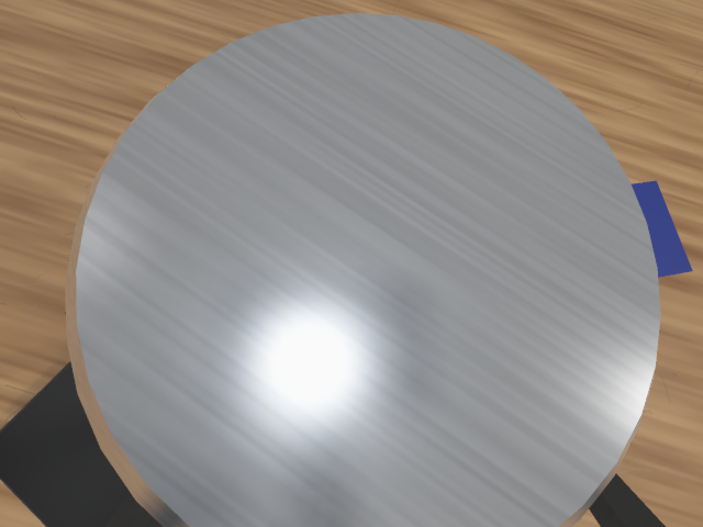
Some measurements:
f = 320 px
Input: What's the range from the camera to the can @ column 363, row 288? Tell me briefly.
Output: Approximately 0.035 metres.
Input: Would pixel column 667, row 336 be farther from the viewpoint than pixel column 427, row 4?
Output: no
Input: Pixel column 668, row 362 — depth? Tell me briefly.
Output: Its depth is about 0.149 metres.
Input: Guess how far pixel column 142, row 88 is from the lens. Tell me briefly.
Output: About 0.161 metres.
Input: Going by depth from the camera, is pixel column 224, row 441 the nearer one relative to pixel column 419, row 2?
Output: yes
